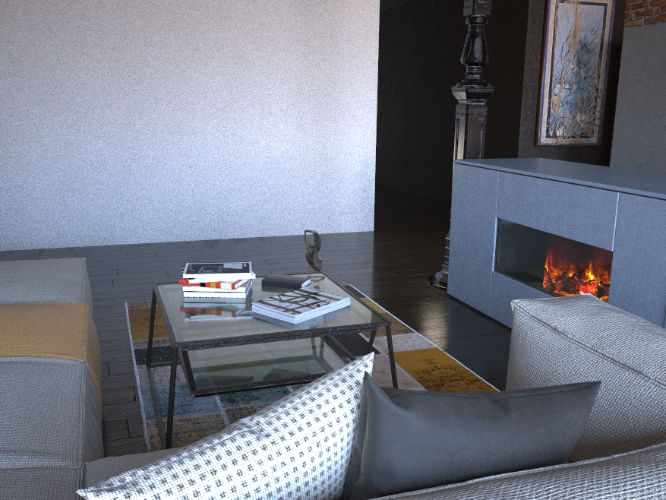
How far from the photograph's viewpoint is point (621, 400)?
139 cm

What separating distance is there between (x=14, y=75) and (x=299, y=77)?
2222 mm

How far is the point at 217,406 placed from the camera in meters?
2.60

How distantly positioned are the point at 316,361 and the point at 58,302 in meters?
1.05

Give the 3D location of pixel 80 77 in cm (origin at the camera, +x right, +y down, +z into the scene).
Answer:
(-194, -133, 519)

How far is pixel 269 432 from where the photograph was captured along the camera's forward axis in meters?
0.96

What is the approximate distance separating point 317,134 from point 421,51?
3.16 m

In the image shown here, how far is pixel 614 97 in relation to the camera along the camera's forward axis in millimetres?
6845

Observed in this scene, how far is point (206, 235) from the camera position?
5764mm

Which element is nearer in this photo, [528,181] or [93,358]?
[93,358]

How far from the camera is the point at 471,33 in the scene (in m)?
4.13

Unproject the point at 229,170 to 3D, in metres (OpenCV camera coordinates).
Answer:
(-0.88, -0.67, 5.71)

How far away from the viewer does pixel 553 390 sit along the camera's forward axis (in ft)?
3.73

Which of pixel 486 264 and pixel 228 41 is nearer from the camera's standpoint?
pixel 486 264

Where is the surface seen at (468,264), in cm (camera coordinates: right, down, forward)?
(79, 8, 391)

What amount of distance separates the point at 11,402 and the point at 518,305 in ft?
4.41

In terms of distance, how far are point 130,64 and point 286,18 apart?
4.35 feet

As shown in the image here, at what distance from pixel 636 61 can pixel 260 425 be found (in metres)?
5.67

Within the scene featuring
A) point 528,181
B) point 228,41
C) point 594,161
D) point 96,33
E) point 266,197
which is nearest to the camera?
point 528,181

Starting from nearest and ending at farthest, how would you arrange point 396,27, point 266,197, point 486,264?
point 486,264 < point 266,197 < point 396,27

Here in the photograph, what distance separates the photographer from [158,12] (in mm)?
5277

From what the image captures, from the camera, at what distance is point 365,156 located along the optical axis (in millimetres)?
6091

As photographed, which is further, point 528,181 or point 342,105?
point 342,105
